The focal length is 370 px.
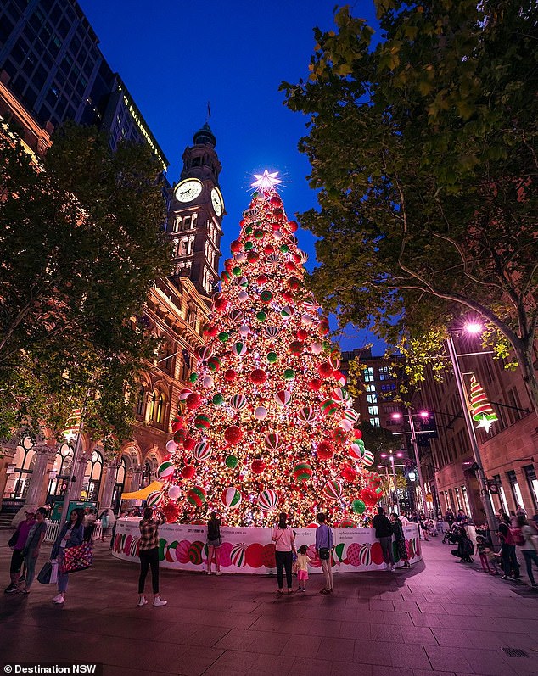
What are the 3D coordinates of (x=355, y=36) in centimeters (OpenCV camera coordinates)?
(148, -518, 633)

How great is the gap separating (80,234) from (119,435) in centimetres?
697

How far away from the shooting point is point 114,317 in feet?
41.8

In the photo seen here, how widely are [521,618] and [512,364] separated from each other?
7.62 metres

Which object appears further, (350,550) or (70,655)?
(350,550)

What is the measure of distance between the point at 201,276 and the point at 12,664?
52.6 m

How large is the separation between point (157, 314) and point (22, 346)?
25875 millimetres

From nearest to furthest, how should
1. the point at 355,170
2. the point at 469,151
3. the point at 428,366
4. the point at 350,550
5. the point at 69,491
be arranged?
the point at 469,151
the point at 355,170
the point at 350,550
the point at 69,491
the point at 428,366

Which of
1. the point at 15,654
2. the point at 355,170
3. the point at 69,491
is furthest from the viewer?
the point at 69,491

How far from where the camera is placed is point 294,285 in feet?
47.1

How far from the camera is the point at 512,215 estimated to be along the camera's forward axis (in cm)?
926

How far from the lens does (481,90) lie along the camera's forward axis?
20.6ft

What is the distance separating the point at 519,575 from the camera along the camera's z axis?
36.7 ft

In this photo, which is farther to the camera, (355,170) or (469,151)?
(355,170)

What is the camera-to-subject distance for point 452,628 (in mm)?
6035

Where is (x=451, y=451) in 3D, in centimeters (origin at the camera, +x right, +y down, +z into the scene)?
(2014, 1258, 4072)

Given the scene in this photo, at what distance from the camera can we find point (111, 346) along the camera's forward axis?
42.0ft

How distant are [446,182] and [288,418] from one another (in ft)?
26.6

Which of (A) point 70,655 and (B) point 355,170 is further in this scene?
(B) point 355,170

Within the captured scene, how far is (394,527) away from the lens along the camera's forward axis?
40.2ft

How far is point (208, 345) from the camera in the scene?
14203mm

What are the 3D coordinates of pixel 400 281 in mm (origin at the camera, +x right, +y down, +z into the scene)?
(4042, -1753, 11344)

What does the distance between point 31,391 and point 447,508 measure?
1839 inches
